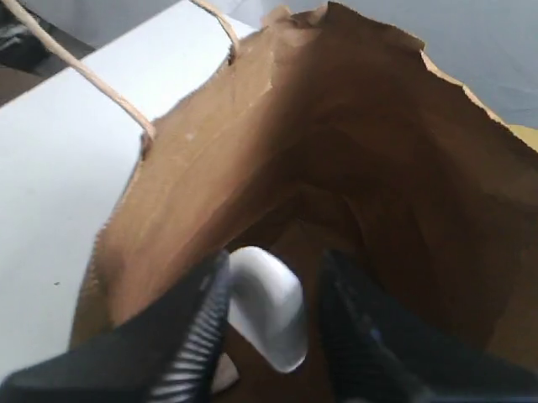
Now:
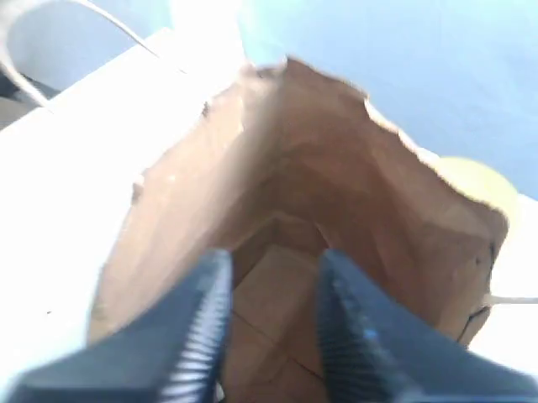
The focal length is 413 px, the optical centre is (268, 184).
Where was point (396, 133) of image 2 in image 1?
[460, 87]
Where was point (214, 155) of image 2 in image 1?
[238, 113]
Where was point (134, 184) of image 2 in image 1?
[143, 135]
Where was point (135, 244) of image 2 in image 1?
[145, 210]
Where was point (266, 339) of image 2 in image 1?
hidden
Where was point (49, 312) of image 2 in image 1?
[57, 283]
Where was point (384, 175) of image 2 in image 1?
[436, 142]
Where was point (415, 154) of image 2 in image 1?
[484, 110]
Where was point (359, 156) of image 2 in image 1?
[406, 119]
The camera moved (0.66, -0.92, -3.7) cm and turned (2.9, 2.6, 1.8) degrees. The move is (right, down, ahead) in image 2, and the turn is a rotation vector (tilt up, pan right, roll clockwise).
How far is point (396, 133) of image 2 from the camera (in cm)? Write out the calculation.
Same point in image 1: (460, 87)
Lens distortion: small
Corrected for the turn = (460, 87) rotated by (-2.9, -2.6, -1.8) degrees = (433, 105)
Disparity in x = 433 - 396 = 37 px
Pixels from centre = 433 - 268 = 165 px
Depth = (focal length * move right - pixels from centre * move ahead) / disparity = (413 * 0.66 - 165 * (-3.7)) / 37 = (272.58 - (-610.5)) / 37 = 883.08 / 37 = 23.9 cm
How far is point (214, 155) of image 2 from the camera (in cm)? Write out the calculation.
Same point in image 1: (238, 113)
Lens distortion: small
Corrected for the turn = (238, 113) rotated by (-2.9, -2.6, -1.8) degrees = (217, 135)
Disparity in y = 135 - 155 = -20 px
Pixels from centre = 135 - 184 = -49 px
Depth = (focal length * move down - pixels from centre * move ahead) / disparity = (413 * (-0.92) - (-49) * (-3.7)) / (-20) = (-379.96 - 181.3) / (-20) = -561.26 / (-20) = 28.1 cm
